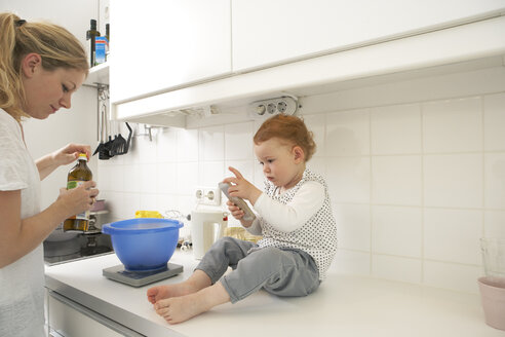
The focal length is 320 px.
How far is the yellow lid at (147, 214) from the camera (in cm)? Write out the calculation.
Opposite edges: (134, 214), (162, 215)
True size ≈ 11.7 cm
Size in the image = sqrt((162 - 134)^2 + (215 - 214)^2) = 28 px
Distance = focal length * true size / size in the image = 320 * 11.7 / 28 = 133.7 cm
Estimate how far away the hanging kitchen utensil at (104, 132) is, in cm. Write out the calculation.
Opposite edges: (104, 104), (104, 160)
True size ≈ 32.2 cm
Size in the image = 160 - 104 = 56 px
Distance = focal length * true size / size in the image = 320 * 32.2 / 56 = 184.0 cm
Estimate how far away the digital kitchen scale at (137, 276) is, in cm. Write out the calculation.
Opposite edges: (102, 274), (182, 272)
True size ≈ 23.8 cm
Size in the image = sqrt((182 - 102)^2 + (274 - 272)^2) = 80 px
Distance = focal length * true size / size in the image = 320 * 23.8 / 80 = 95.2 cm
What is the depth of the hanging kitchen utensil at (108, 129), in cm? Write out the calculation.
Opposite edges: (109, 110), (108, 159)
True size ≈ 28.2 cm
Size in the image = sqrt((109 - 108)^2 + (159 - 110)^2) = 49 px
Distance = focal length * true size / size in the image = 320 * 28.2 / 49 = 184.2 cm
